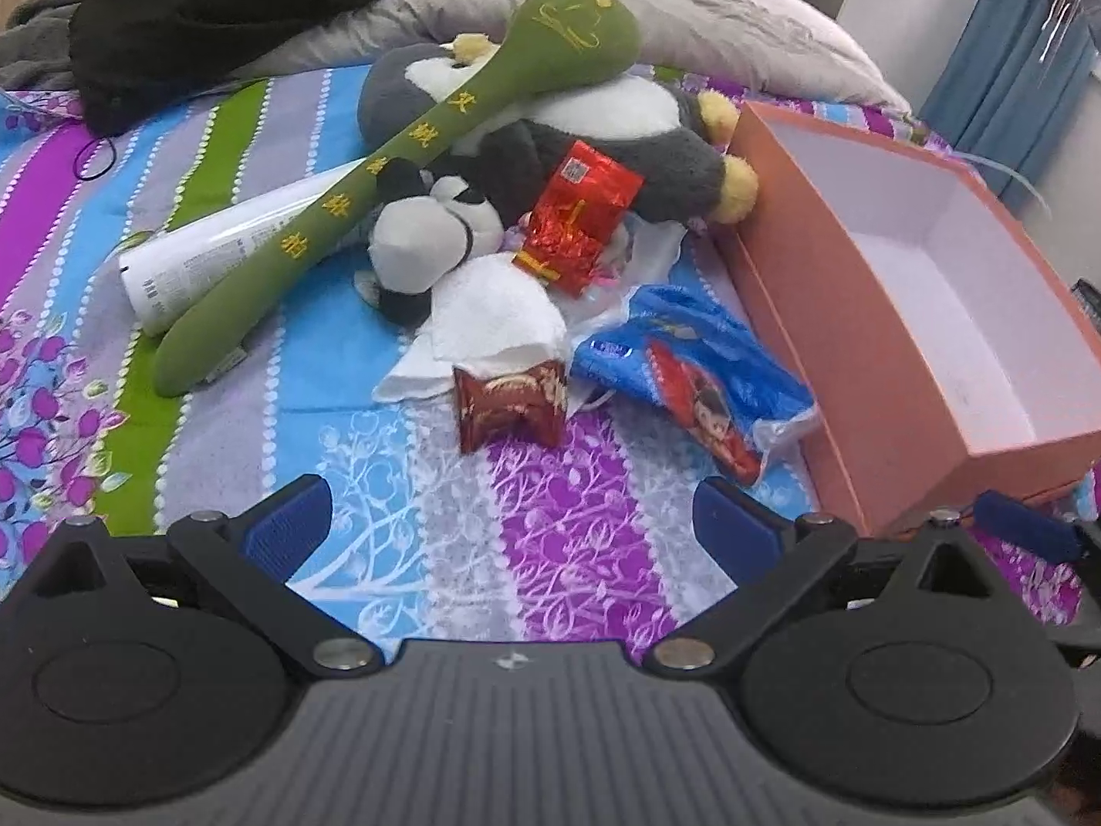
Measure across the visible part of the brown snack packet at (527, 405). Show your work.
Physical span ~ 6.2 cm
Edges: (458, 413), (566, 402)
Apparent span = sqrt((566 - 458)**2 + (413 - 402)**2) = 109 px
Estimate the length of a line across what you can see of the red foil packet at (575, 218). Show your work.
Physical span ~ 5.9 cm
Edges: (537, 200), (613, 237)
Apparent span = sqrt((613 - 537)**2 + (237 - 200)**2) = 85 px
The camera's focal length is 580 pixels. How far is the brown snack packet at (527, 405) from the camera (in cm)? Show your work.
Depth = focal length * physical span / apparent span = 580 * 6.2 / 109 = 33.0 cm
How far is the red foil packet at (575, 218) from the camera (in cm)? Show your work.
Depth = focal length * physical span / apparent span = 580 * 5.9 / 85 = 40.3 cm
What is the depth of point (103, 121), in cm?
44.7
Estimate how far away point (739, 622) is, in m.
0.065
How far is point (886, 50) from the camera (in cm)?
164.4
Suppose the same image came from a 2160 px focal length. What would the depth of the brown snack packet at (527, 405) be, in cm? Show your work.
Depth = focal length * physical span / apparent span = 2160 * 6.2 / 109 = 122.9 cm
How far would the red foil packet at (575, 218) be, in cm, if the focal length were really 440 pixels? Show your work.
Depth = focal length * physical span / apparent span = 440 * 5.9 / 85 = 30.5 cm
